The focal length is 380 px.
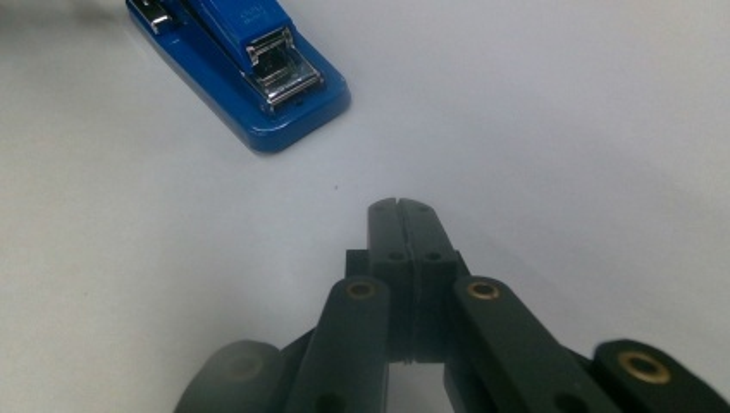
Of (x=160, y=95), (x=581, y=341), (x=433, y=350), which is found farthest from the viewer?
(x=160, y=95)

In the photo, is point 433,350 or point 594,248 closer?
point 433,350

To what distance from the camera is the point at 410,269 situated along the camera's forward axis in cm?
7.8

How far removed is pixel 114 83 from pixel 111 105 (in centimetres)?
1.4

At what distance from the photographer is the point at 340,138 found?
156 mm

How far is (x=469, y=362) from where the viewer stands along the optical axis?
0.216ft

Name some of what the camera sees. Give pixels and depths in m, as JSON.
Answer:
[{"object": "stapler", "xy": [250, 69], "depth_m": 0.141}]

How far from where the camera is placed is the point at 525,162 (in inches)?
5.91

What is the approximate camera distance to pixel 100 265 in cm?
13.0

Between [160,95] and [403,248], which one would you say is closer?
[403,248]

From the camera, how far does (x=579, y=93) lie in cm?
16.8

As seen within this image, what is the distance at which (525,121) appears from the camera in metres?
0.16

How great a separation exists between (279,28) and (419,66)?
69mm

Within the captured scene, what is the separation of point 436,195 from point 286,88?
2.82 inches

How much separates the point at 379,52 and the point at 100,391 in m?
0.17

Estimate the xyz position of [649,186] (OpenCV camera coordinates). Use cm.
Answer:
(11.1, -0.7, 14.4)

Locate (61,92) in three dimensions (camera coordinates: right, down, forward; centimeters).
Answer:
(-13.8, -5.2, 17.0)

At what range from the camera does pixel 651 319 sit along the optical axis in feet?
0.40
